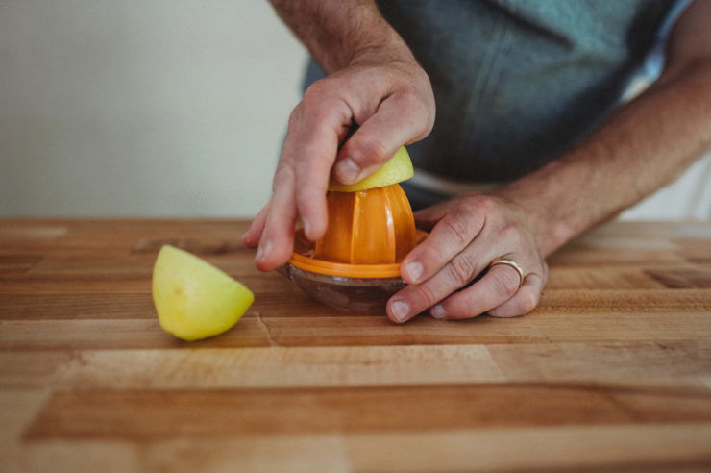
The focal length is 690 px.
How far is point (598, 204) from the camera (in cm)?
61.1
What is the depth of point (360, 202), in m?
0.489
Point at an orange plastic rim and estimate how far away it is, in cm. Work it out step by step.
Position in the image: (350, 266)
Opposite edges: (291, 264), (426, 236)
Size in pixels = √((426 − 291)² + (264 − 236)²) = 138 px
Real size ≈ 9.1 cm
Depth = focal length × real size ÷ size in pixels = 690 × 9.1 ÷ 138 = 45.5 cm
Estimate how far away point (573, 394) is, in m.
0.394
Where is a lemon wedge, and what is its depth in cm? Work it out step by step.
Position in the image: (195, 296)
Opposite edges: (153, 268), (236, 322)
Size in pixels = √((236 − 153)² + (322 − 268)²) = 99 px
Real size ≈ 6.1 cm
Depth = focal length × real size ÷ size in pixels = 690 × 6.1 ÷ 99 = 42.5 cm
